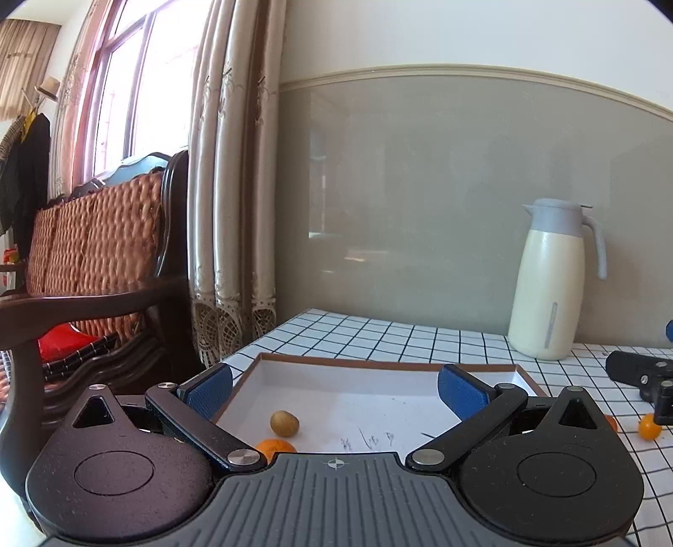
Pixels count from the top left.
What's the length of the vector from the checked table at column 378, row 336 to the spot at pixel column 350, row 423? Answer in a sentence. Measured point to point, the checked table at column 378, row 336 and the spot at pixel column 350, row 423 are 27.0cm apart.
Quick sanity check: the spot at pixel column 173, row 119 more than 200cm out from the camera? No
Work out how far the checked table at column 378, row 336 is from the camera's viewpoint. Answer in a sentence. The checked table at column 378, row 336 lies at roughly 57.2cm from the camera.
